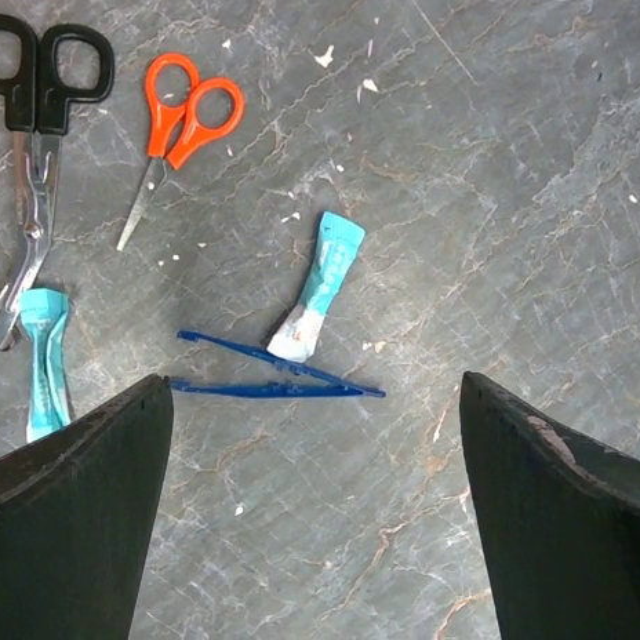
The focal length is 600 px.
fingertips—the tweezers distance?
15.0 centimeters
Is the small scissors @ (167,115) leftward or rightward of the gripper?
left
What is the projected distance from the fingertips to the small scissors @ (167,115) along the approach direction?
15.9 centimeters
